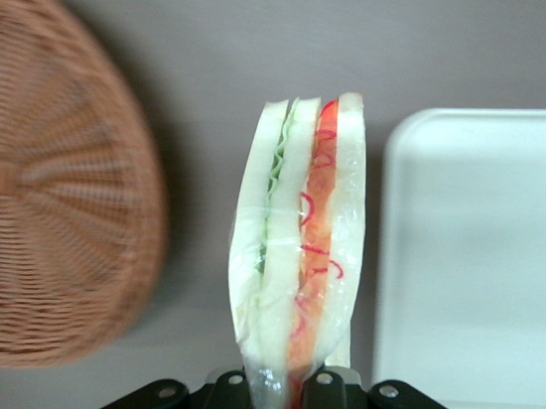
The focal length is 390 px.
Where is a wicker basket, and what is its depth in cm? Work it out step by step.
Pixel: (82, 205)
Endpoints: (82, 27), (82, 354)
Apparent size = 354 - 27 = 327 px
Real size ≈ 22.5 cm
Depth = focal length × real size / apparent size = 390 × 22.5 / 327 = 26.8 cm
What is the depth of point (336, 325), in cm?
13.3
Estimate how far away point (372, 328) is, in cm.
32.3
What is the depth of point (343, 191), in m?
0.15
